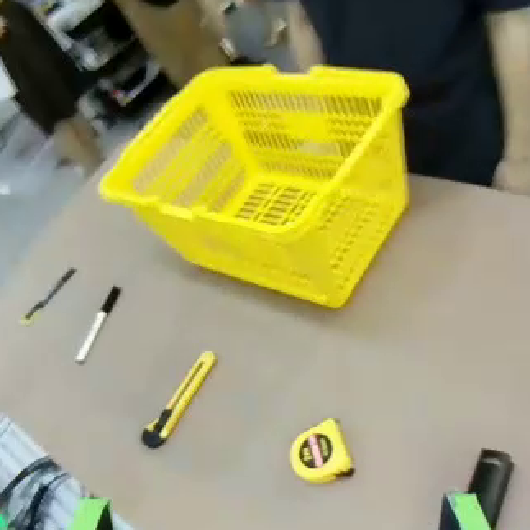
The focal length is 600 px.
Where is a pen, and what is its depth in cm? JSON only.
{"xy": [115, 292], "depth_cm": 92.9}
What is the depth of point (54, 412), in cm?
83.9
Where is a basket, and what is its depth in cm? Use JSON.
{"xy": [268, 173], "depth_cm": 90.6}
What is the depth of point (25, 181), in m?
3.210
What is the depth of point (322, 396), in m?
0.671
